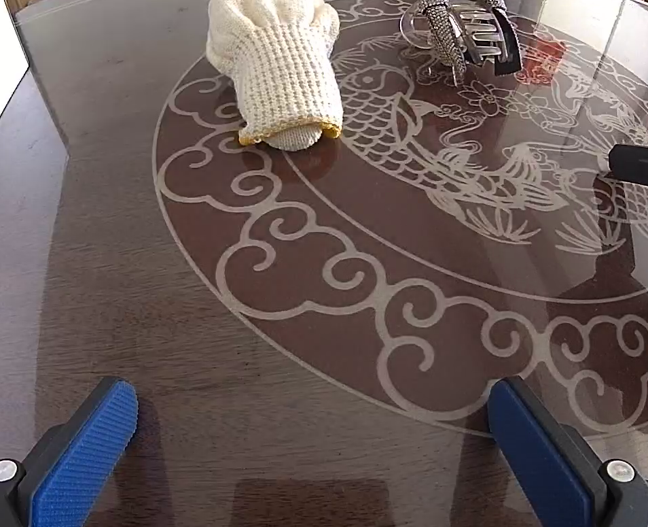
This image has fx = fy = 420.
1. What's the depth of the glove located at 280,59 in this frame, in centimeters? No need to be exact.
16 cm.
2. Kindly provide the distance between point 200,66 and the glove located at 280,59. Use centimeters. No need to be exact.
8 cm.
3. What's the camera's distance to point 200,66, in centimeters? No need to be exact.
22 cm.
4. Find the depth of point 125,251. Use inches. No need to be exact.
6 in.
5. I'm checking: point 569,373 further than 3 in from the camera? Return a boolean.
True
